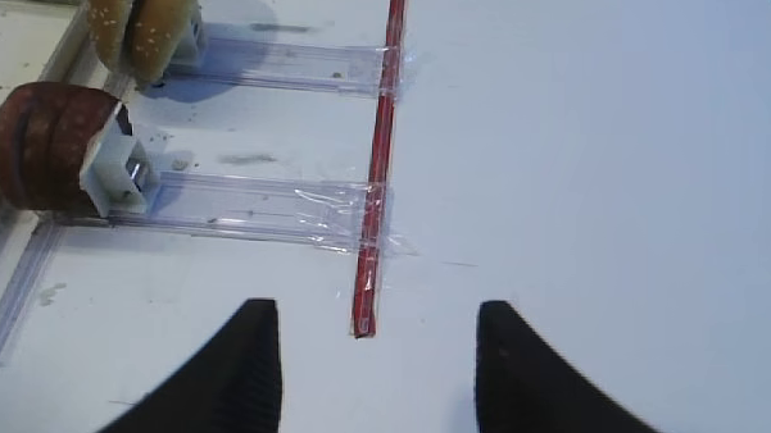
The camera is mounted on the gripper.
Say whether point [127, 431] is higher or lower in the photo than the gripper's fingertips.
lower
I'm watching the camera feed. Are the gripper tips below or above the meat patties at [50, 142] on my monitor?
below
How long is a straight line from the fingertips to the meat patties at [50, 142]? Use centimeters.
19.8
